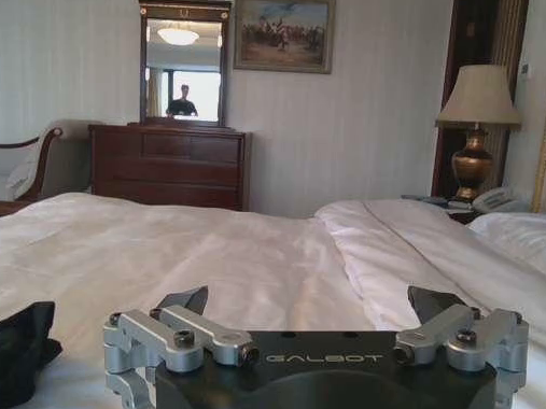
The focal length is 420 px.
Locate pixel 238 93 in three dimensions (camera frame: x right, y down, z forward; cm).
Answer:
(-28.4, -93.0, 350.8)

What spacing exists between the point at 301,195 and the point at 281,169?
27.9 cm

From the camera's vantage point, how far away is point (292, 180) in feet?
11.880

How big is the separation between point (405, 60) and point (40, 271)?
3227 mm

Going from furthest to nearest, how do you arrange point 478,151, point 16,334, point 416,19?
1. point 416,19
2. point 478,151
3. point 16,334

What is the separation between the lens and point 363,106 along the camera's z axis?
3477 mm

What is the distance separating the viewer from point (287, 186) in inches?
143.03

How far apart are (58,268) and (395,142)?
3.062 metres

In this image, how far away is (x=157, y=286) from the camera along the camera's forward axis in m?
0.862

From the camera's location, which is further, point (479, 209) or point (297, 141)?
point (297, 141)

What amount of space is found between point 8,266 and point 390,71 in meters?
3.180

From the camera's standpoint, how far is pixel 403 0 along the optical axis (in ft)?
10.846

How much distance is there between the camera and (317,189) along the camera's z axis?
3.623 meters

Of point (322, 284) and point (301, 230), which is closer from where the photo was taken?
point (322, 284)

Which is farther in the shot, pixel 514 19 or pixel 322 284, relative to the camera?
pixel 514 19

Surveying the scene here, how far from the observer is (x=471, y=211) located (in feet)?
6.432

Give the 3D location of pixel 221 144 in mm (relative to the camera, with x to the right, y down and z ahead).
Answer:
(-377, -441, 3112)

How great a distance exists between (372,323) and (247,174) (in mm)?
2768

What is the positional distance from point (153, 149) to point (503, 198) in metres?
2.335

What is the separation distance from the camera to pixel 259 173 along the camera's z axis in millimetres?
3626

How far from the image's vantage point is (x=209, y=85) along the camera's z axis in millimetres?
3476

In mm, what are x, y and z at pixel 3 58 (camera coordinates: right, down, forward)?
(-2238, -1218, 3549)

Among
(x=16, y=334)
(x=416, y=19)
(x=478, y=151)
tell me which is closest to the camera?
(x=16, y=334)
